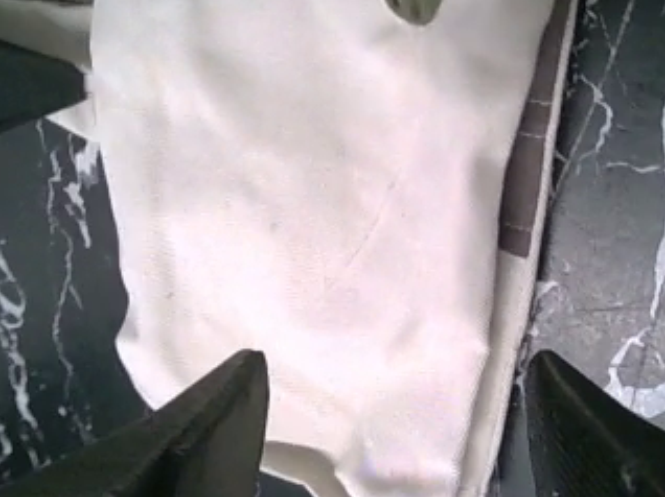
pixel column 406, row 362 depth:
24.0 cm
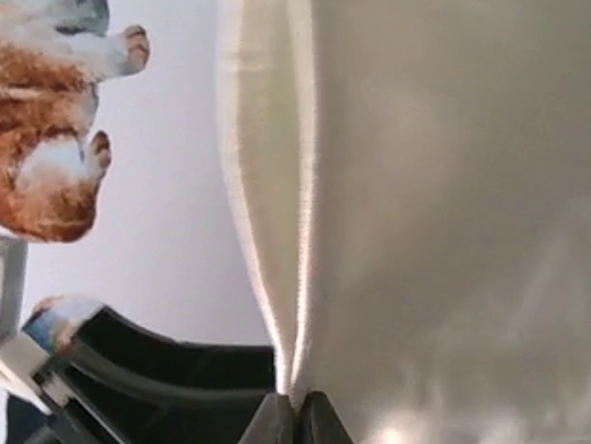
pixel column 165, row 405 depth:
27.1 cm
